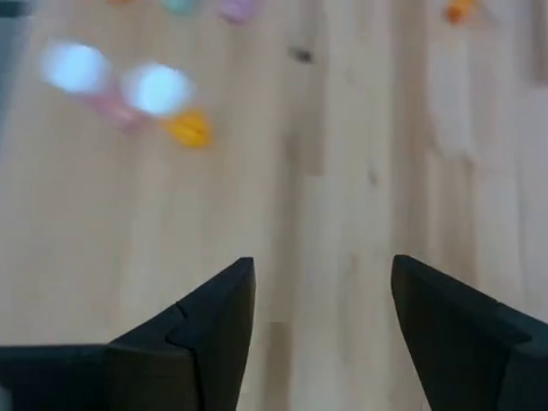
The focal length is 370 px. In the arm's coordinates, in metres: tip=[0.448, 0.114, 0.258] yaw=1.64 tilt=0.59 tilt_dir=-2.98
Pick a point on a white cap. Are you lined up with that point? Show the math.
White cap: pixel (156, 86)
Where the gripper would land: (318, 291)
Gap right in the image ≈ -0.079 m
Gap up in the image ≈ 0.096 m
Image right, in the arm's axes = (cos(yaw), sin(yaw)) = (cos(1.64), sin(1.64)) = (-0.069, 0.998)
Image up, in the arm's axes = (-sin(yaw), cos(yaw)) = (-0.998, -0.069)
Move = gap right * image right + gap up * image up = -0.079 * (-0.069, 0.998) + 0.096 * (-0.998, -0.069) = (-0.090, -0.085) m
Target = tip + move = (0.448, 0.114) + (-0.090, -0.085) = (0.358, 0.029) m
Length of the move = sqrt((-0.090)^2 + (-0.085)^2) = 0.124 m
Lined up (within 0.02 m)? 0.124 >= 0.02, so no
